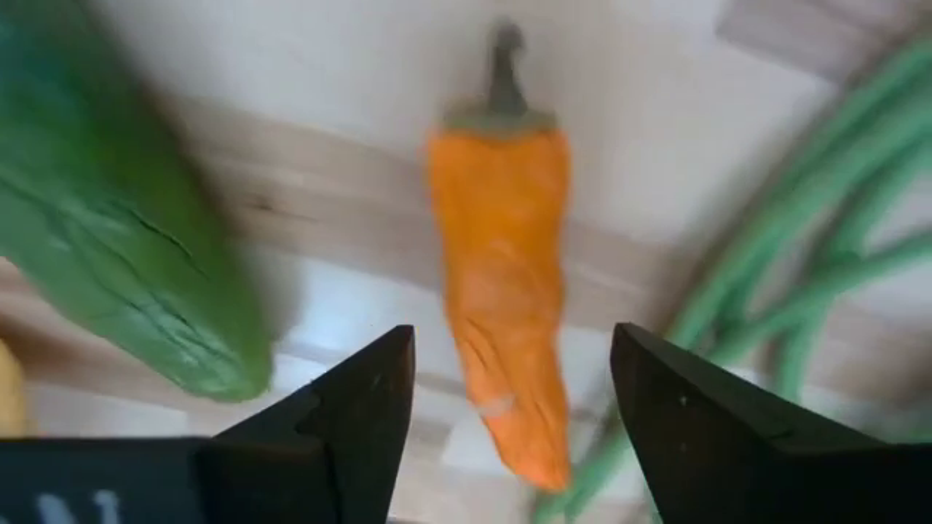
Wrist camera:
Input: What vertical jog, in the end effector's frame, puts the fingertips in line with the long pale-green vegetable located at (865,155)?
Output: 1.6 inches up.
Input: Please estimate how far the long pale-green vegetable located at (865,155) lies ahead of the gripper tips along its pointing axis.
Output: Approximately 0.9 inches.
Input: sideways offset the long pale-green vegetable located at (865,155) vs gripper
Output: 3.5 inches to the right.
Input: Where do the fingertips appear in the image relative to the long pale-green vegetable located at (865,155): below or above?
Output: Below.
